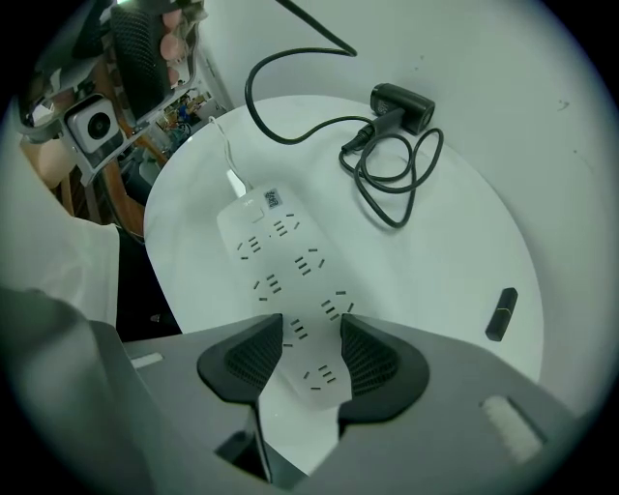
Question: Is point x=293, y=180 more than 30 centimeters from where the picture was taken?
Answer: no

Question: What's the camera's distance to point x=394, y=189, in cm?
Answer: around 13.8 centimeters

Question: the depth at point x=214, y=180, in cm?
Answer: around 22.3 centimeters

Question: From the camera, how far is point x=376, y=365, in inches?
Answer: around 2.5 inches

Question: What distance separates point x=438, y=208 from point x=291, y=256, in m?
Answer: around 0.170 meters

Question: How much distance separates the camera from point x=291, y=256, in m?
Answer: around 0.126 meters

